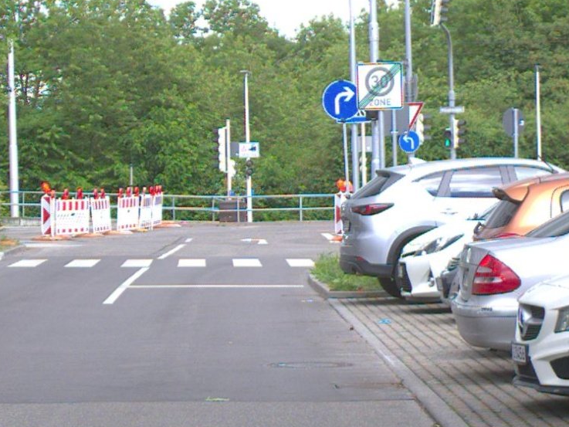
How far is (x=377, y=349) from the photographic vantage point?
2382 cm

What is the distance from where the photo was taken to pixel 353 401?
18.4 metres

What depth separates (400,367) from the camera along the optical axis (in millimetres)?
21634

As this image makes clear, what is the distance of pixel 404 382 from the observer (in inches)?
793

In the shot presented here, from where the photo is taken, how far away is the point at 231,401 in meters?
18.4
